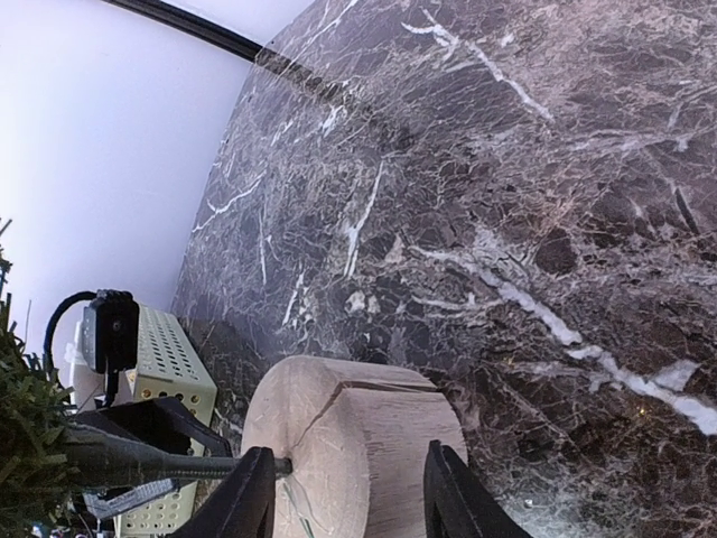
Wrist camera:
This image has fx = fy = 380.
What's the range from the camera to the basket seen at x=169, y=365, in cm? I'd estimate 33.8cm.
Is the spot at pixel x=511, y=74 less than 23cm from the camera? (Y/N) Y
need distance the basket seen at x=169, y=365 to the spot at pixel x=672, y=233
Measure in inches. About 15.1in apart.
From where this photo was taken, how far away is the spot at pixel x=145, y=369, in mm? Close to 300mm.
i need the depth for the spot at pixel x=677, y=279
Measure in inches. The depth is 3.3in.
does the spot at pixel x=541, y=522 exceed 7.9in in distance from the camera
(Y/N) N
